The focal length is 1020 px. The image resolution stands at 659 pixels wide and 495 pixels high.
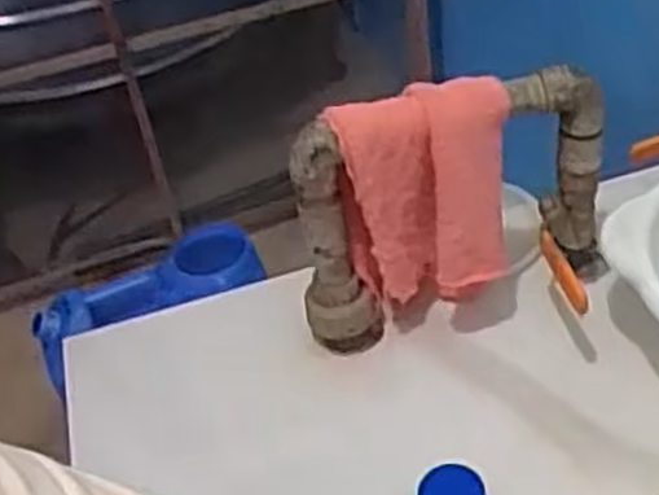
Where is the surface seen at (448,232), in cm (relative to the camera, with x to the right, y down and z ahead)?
(7.1, -0.9, 60.4)

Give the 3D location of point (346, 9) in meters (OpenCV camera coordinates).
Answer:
(0.032, -0.456, 1.943)

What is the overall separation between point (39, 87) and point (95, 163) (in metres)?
0.16

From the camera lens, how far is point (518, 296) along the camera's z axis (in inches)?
26.58

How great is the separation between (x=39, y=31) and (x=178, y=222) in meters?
0.47

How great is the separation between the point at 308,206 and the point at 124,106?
117.1 centimetres

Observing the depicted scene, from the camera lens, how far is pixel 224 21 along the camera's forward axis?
162.9 centimetres

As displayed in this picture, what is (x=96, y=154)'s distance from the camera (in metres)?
1.77

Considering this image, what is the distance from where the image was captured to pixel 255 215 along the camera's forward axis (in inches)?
77.36

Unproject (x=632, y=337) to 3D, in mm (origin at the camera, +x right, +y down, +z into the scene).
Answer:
(192, 57, 638)

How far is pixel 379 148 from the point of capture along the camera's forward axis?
0.57 metres

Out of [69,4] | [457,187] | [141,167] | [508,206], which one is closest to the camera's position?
[457,187]

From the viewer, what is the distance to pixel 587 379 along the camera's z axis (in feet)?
2.08

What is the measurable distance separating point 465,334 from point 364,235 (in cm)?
10.8

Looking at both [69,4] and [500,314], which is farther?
[69,4]

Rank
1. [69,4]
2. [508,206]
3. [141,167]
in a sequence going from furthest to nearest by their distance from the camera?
[141,167] → [69,4] → [508,206]

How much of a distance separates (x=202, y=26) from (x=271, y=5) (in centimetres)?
11.4

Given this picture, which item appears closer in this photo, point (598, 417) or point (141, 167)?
point (598, 417)

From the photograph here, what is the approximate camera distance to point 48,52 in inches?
63.99

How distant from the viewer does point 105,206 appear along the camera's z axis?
1.83 meters

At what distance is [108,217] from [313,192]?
1.31 metres

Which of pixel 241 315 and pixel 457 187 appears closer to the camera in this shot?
pixel 457 187

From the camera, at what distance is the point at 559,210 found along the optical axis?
2.161 ft
